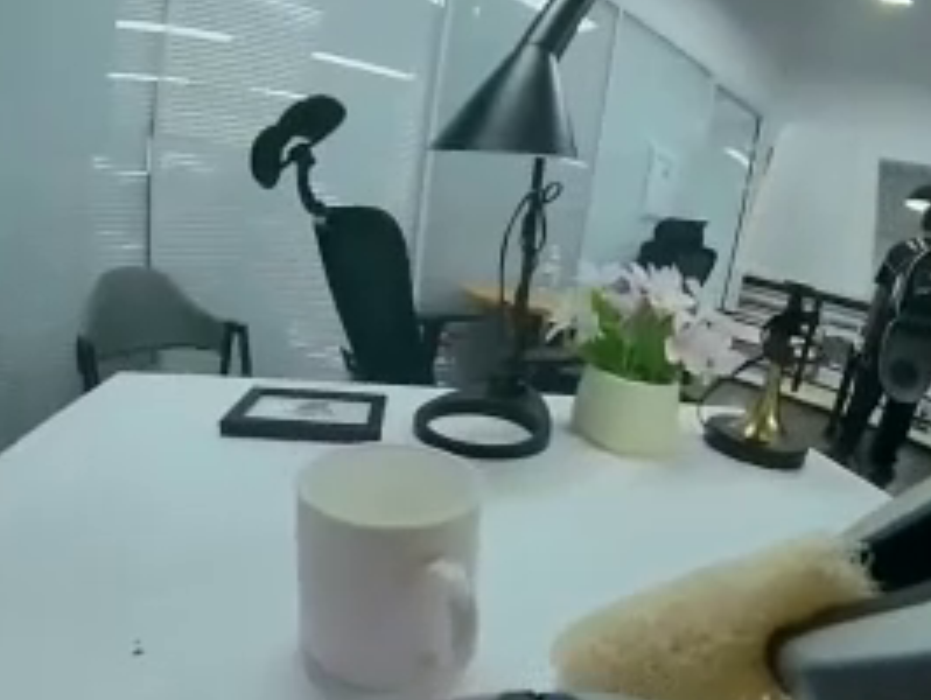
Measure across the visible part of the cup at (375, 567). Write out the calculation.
Real span ≈ 7.3 cm
Edge pixels: (299, 567), (474, 567)
Span in pixels = 474 − 299 = 175 px
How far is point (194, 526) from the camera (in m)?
0.317
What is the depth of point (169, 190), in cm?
153.4
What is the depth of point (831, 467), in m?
0.615
